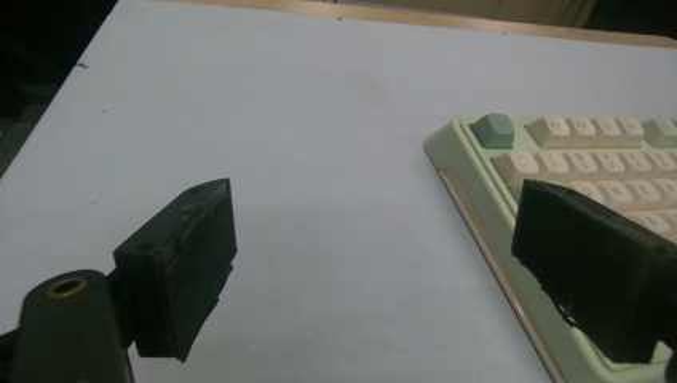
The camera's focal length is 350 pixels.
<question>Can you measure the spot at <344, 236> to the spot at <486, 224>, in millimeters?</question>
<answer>70 mm</answer>
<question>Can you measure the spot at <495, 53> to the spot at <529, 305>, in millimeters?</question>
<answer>299 mm</answer>
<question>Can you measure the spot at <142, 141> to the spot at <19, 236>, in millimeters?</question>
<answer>71 mm</answer>
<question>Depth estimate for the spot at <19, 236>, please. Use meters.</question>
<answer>0.138 m</answer>
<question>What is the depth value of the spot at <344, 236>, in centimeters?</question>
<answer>16.6 cm</answer>
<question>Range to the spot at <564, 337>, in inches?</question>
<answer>5.1 in</answer>
